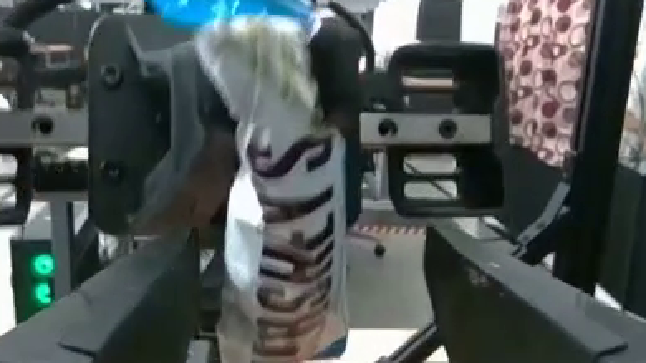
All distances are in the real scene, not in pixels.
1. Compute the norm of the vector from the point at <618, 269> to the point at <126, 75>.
~305 cm
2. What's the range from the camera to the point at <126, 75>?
~14 cm
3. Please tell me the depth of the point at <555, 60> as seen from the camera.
~320 cm
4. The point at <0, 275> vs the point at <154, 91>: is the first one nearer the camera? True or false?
false
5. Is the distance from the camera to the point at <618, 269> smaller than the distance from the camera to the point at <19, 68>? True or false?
false
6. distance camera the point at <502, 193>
~18 cm
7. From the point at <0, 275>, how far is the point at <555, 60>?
~328 cm
